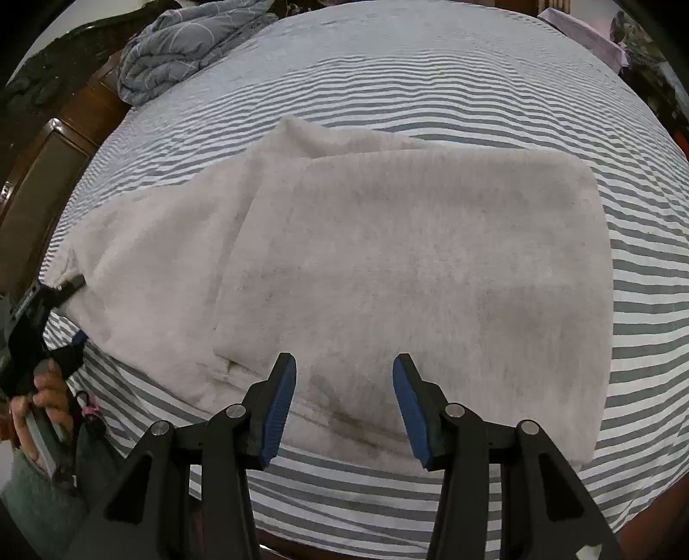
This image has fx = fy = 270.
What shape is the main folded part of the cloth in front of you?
It is roughly rectangular, with rounded corners.
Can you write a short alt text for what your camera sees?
A pale beige piece of fabric lies partly folded on a striped bed sheet, in front of a gripper's two open jaws.
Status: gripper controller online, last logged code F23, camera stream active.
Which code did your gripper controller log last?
The last logged code was F23.
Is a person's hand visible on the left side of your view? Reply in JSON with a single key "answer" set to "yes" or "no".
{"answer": "yes"}
how far away is the point @ 388,267 from point 490,387
Report lengths in mm. Digits only.
95
What is the Euclidean distance between point 190,420 and the striped bed sheet @ 431,78 (mm)? Digits only.
451
Which of the point @ 388,267 and the striped bed sheet @ 431,78 is the camera farther from?
striped bed sheet
Give me the range from the camera to point 481,253. Report lengths in mm. Digits only.
145
